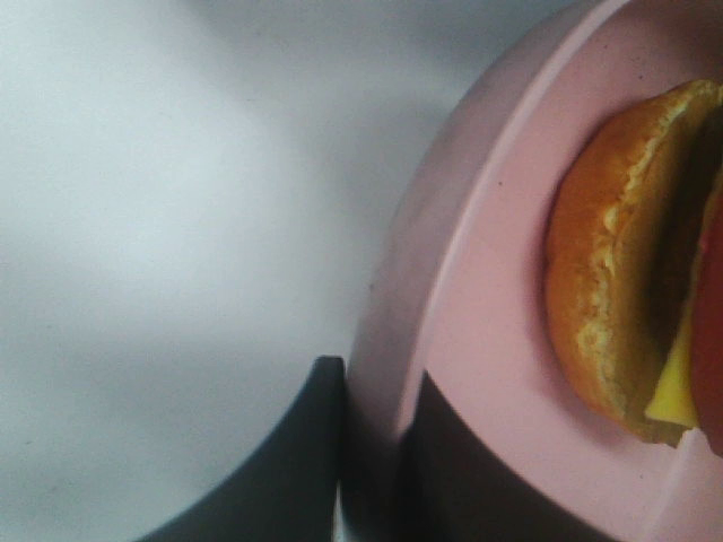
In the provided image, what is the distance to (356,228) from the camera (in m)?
0.25

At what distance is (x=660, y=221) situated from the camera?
0.498 ft

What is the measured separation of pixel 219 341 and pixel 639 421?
0.16 m

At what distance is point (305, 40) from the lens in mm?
223

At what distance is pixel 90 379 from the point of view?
0.21 m

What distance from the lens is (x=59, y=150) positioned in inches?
7.50

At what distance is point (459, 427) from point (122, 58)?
6.71 inches

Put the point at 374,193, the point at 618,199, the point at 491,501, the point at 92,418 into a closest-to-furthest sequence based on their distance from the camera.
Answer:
the point at 491,501, the point at 618,199, the point at 92,418, the point at 374,193

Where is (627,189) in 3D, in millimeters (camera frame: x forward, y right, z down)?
(146, 68, -15)

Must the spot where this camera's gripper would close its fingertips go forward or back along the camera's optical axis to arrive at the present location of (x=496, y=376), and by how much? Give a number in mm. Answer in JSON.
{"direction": "forward", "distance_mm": 37}

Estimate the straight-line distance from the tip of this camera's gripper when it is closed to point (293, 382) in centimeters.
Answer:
14.3

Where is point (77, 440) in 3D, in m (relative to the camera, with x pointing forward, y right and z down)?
(0.215, -0.107, 0.073)

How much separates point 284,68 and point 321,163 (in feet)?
0.13

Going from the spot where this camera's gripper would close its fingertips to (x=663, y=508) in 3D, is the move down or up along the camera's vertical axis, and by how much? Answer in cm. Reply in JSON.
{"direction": "down", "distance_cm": 5.5}

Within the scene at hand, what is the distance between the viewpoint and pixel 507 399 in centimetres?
16.0

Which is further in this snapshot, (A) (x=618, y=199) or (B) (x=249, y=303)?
(B) (x=249, y=303)

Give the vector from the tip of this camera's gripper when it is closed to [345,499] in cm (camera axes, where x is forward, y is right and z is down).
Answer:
(-2.3, -0.3, 1.2)

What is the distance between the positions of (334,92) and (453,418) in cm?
17.2

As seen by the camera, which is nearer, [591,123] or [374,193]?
[591,123]

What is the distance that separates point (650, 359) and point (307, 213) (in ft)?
0.46

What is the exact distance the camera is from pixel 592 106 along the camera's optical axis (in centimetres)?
15.8

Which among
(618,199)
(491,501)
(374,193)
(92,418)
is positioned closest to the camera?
(491,501)

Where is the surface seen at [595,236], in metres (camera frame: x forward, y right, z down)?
(0.149, 0.062, -0.003)

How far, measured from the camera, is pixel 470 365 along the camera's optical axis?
0.15 metres

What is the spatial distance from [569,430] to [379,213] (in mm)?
124

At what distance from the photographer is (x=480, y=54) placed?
266mm

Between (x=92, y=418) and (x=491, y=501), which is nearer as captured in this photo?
(x=491, y=501)
